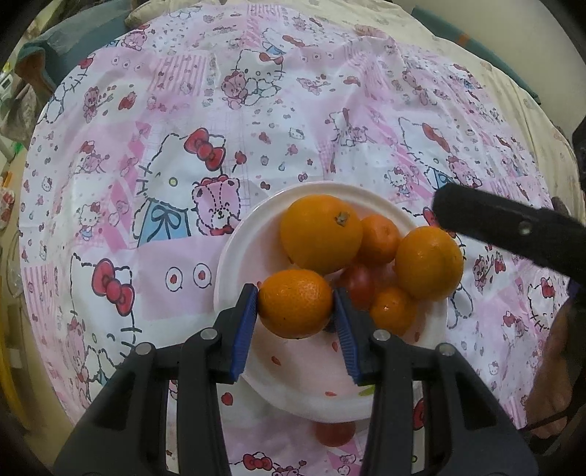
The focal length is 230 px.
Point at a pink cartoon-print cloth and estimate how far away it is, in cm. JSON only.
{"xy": [210, 110], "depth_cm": 23.4}
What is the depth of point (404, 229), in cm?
19.8
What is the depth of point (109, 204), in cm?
15.4
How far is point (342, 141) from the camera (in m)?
0.237
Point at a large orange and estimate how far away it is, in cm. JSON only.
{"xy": [320, 227], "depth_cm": 14.8}
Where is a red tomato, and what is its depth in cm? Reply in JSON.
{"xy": [357, 278], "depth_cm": 16.5}
